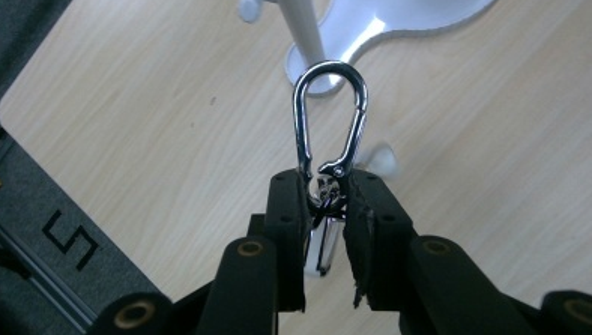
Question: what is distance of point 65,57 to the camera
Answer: about 36.6 centimetres

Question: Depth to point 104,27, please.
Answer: about 35.8 centimetres

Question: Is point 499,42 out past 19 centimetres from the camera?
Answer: yes

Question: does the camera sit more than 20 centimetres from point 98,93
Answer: yes

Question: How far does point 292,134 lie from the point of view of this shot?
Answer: about 32.1 centimetres

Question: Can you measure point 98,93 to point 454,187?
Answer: about 38.0 centimetres

